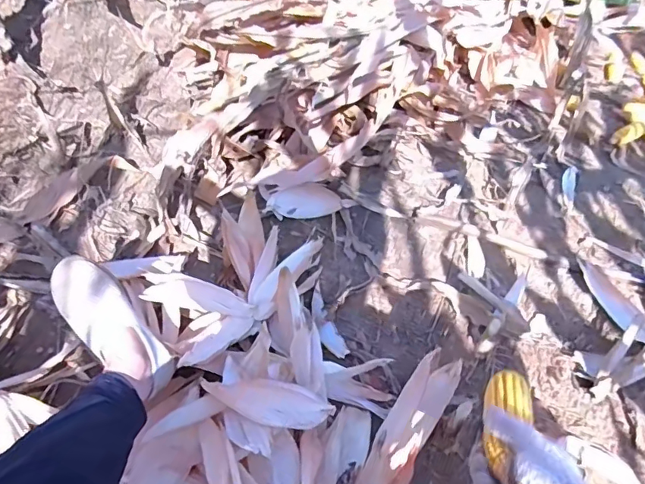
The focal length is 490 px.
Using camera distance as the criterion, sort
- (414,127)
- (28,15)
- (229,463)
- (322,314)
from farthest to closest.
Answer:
1. (28,15)
2. (414,127)
3. (322,314)
4. (229,463)

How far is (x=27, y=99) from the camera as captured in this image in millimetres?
1313

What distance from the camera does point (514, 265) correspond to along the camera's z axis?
112.1 cm

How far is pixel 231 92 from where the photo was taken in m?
1.219

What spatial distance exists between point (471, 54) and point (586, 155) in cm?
48.8

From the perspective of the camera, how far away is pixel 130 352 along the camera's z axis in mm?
728

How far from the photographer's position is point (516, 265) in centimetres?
111.8

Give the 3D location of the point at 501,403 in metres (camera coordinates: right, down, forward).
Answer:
(0.186, 0.168, 0.512)

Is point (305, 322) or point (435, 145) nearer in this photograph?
point (305, 322)

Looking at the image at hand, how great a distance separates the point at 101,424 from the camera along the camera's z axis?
0.591 meters

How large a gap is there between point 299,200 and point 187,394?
0.517 meters

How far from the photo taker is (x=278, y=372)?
33.86 inches

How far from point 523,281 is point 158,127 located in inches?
40.03

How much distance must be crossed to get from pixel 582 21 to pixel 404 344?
1.271 meters

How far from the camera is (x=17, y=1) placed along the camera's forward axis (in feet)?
5.354

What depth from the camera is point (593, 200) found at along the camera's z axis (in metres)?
1.304

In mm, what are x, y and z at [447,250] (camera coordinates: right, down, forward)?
(288, 20, 1133)

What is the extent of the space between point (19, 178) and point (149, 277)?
53.6cm

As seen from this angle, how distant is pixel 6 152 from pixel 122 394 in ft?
2.731

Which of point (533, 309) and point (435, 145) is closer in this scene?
point (533, 309)

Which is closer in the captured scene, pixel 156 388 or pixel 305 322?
pixel 156 388

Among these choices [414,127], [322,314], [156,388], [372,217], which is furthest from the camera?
[414,127]

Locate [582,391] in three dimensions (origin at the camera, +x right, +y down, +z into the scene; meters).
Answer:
(0.489, 0.282, 0.924)
